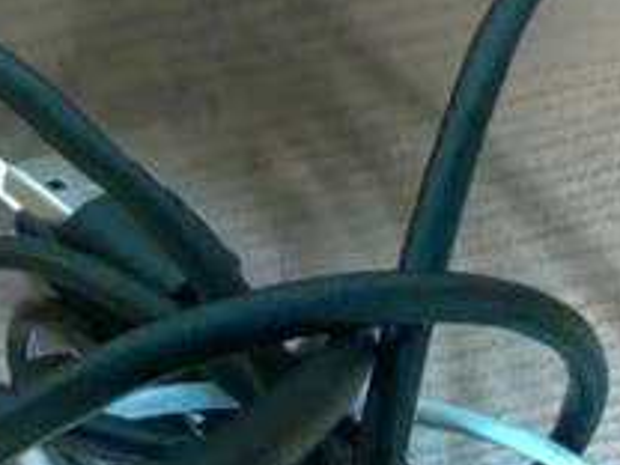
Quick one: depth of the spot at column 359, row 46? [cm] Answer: 19.7 centimetres
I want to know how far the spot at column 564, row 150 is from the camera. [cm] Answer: 20.2 centimetres
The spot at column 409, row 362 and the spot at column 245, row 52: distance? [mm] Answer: 105 millimetres
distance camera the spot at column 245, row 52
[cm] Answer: 19.5 centimetres
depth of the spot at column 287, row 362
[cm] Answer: 10.7 centimetres
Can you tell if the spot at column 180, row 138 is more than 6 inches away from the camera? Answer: yes
